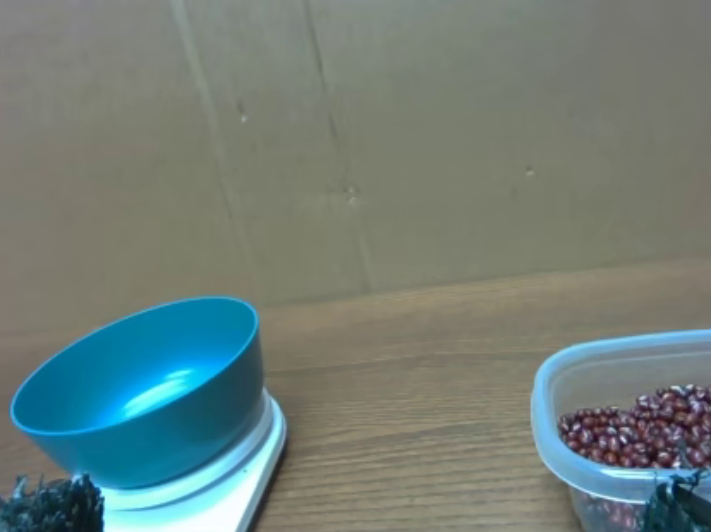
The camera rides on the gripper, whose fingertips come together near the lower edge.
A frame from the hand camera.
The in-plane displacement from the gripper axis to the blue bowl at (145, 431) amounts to 13.1 centimetres left and 12.4 centimetres down.
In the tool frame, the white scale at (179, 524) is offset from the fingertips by 12.1 centimetres left, 19.2 centimetres down and 18.2 centimetres forward.
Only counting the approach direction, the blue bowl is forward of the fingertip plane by 18.5 centimetres.
